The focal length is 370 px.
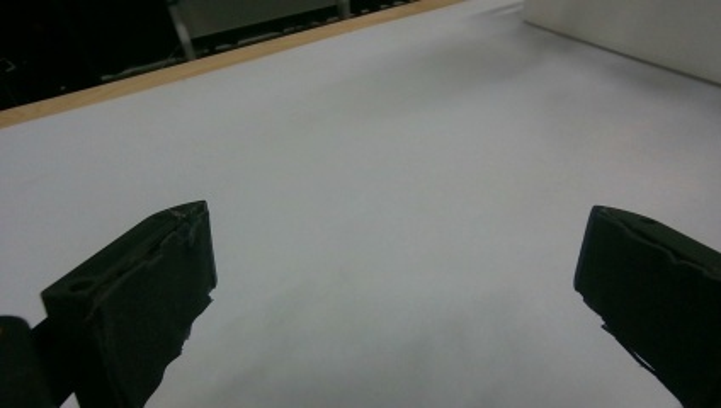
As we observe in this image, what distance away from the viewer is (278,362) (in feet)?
0.526

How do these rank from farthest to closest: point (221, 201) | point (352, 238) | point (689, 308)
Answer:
1. point (221, 201)
2. point (352, 238)
3. point (689, 308)

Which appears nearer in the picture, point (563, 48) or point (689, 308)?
point (689, 308)

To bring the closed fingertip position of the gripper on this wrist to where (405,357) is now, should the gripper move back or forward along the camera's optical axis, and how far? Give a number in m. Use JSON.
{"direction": "forward", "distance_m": 0.046}

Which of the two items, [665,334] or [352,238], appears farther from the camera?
[352,238]

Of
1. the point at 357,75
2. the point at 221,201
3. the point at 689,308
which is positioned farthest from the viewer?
the point at 357,75

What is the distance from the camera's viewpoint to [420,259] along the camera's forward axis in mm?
197

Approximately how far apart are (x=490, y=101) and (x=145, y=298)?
1.008 ft

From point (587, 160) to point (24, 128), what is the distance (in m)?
0.452

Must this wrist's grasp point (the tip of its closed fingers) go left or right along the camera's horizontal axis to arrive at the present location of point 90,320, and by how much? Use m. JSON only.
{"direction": "left", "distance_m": 0.050}

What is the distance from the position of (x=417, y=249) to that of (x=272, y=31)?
2161mm

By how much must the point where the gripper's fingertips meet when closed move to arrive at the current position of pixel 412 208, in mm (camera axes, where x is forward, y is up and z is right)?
(112, 5, 22)

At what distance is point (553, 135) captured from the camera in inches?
10.78

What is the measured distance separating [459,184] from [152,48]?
2.152 m

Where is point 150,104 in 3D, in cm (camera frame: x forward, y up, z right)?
(33.9, 9.3, -19.4)

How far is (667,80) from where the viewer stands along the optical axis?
324mm

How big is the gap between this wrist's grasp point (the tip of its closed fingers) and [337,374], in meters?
0.080

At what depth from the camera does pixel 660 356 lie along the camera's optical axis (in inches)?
2.78

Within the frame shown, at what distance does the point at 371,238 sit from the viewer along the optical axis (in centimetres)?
20.9

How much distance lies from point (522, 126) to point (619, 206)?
94mm

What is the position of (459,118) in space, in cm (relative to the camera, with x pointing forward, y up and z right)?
(29.6, 7.0, 8.0)

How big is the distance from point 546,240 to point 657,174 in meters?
0.104

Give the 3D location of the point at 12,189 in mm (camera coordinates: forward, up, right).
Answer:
(256, 11, -243)

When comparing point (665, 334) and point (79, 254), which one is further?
point (79, 254)

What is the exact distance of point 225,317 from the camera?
0.581 ft

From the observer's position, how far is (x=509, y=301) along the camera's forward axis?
177 mm

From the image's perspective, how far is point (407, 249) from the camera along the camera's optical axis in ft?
0.664
